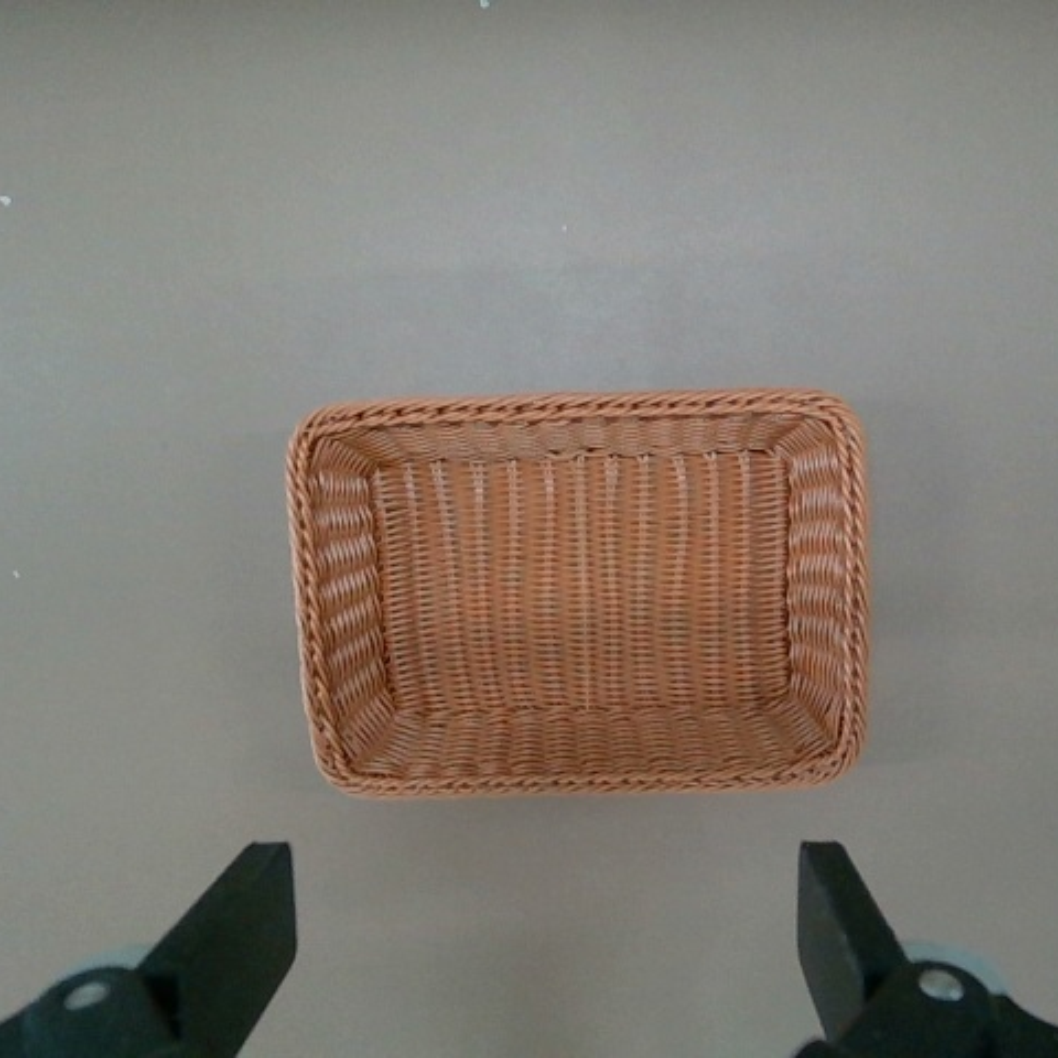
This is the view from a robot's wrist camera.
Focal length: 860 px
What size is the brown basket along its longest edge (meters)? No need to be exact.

About 0.34 m.

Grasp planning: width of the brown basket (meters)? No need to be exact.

Somewhere near 0.24 m.

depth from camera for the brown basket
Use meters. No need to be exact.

0.57 m, roughly.

